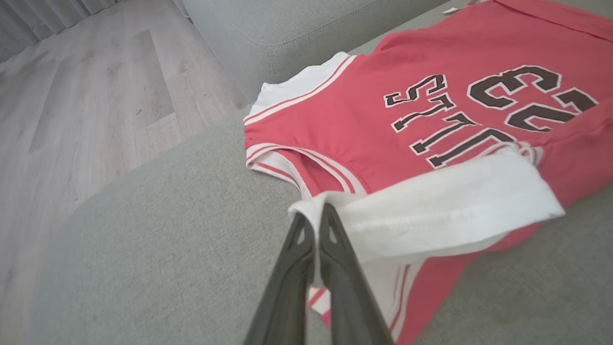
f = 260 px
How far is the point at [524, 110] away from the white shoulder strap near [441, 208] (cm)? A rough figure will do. Roughly 17 cm in a straight line.
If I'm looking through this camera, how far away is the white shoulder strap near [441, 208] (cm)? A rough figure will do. 11 cm, roughly.
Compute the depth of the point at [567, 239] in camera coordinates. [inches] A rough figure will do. Estimated at 6 in.
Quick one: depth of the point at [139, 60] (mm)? The depth is 1526 mm.
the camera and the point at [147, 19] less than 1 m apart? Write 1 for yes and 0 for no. 0
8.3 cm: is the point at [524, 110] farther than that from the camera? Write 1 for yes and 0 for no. 1
